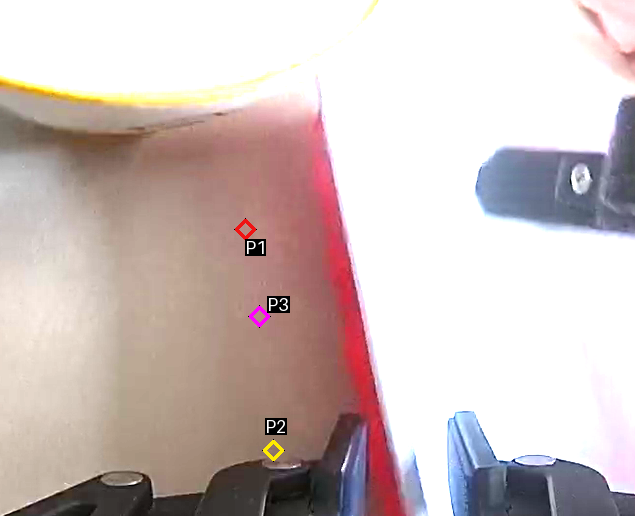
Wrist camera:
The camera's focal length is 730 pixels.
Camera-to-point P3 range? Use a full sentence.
From where the picture was taken, point P3 is about 198mm away.
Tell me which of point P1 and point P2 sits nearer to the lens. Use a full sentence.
Of the two, point P1 and point P2, the one nearest the camera is point P2.
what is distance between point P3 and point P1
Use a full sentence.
Point P3 and point P1 sit about 28mm from each other.
